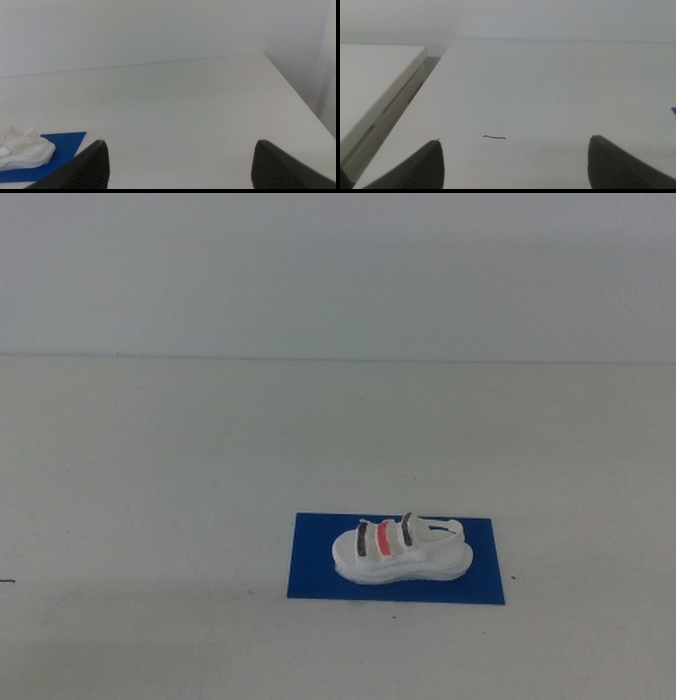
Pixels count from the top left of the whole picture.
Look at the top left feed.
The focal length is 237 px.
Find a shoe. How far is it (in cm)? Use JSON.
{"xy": [23, 147], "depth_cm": 35.0}
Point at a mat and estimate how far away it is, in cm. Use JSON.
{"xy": [62, 143], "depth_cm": 39.5}
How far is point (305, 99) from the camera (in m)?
0.708
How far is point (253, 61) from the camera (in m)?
0.594
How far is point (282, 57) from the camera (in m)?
0.639
